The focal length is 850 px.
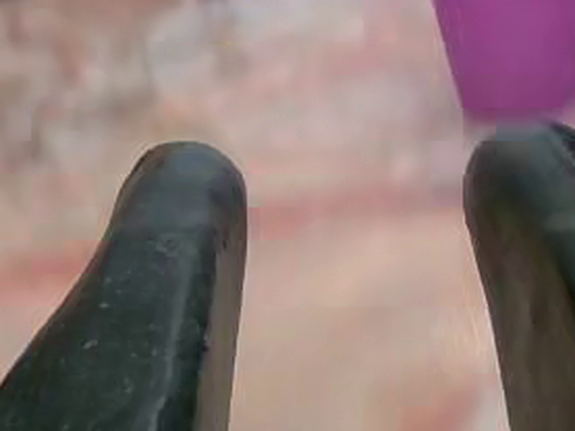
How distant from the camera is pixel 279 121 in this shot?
378mm

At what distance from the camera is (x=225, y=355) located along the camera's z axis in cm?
7.3

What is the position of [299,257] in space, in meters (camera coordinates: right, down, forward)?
(0.004, 0.013, 0.266)

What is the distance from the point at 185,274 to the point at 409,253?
19.1cm

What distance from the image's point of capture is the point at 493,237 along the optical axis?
0.307ft

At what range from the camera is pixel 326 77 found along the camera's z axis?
423 millimetres

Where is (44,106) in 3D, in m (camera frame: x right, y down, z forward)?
(-0.141, -0.064, 0.488)

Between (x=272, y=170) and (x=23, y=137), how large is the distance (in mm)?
178

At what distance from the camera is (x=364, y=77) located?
410 mm

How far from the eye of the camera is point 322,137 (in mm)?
348

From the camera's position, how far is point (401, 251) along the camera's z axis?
0.258 metres

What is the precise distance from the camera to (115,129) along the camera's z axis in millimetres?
423

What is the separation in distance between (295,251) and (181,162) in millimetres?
178

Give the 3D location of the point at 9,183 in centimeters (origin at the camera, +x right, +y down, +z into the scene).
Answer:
(-12.7, -1.5, 38.8)

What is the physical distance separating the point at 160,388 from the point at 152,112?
383 mm

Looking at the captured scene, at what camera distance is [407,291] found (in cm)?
23.9
